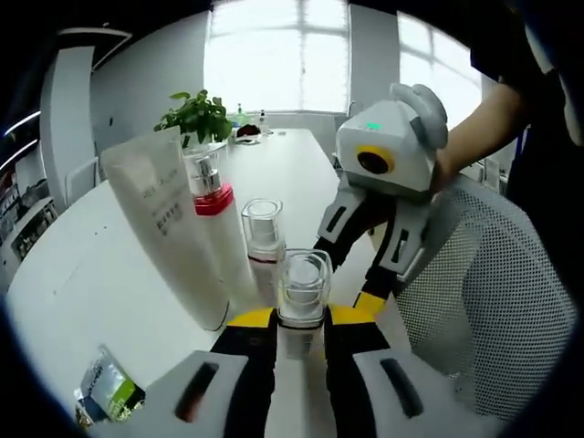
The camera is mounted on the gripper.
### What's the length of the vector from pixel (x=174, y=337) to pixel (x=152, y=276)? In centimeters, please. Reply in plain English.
Best guess: 11.1 cm.

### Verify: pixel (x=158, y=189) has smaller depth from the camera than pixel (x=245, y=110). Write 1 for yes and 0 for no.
1

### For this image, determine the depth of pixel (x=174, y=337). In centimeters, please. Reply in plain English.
Close to 15.0 cm.

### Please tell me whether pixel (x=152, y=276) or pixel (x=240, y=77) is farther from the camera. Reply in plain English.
The farther one is pixel (x=240, y=77).

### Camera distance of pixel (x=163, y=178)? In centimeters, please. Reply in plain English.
That's 8.6 cm.

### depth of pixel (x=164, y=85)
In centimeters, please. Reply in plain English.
It's about 163.8 cm away.

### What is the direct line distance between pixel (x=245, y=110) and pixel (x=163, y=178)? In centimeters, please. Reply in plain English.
About 241.8 cm apart.

